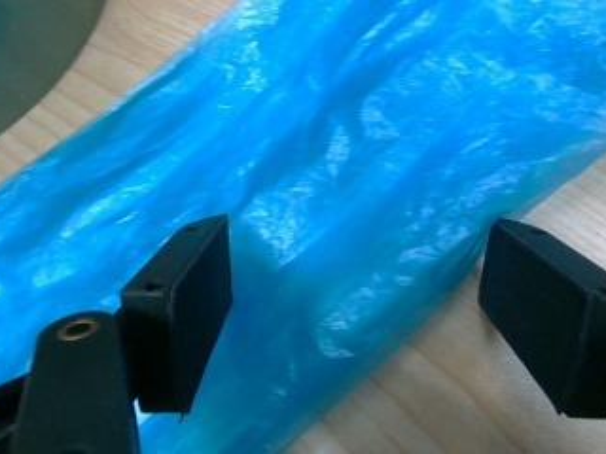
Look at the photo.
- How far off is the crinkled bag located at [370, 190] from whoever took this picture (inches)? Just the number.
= 3.9
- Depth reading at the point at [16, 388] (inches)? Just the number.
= 2.4
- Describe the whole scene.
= A shiny blue plastic bag stretches diagonally across a pale wood-grain surface. Two black gripper fingers enter from the lower left and the right, with the bag between them. Part of a dark grey-green object with a curved edge shows in the top left corner.
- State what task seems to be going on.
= The gripper seems to be reaching down to pick up a blue plastic bag.
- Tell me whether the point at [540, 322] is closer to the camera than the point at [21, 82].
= yes
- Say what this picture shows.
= A crinkled, shiny blue plastic bag lies on a light wood-grain surface between two black gripper fingers.
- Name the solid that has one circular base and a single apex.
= A cone
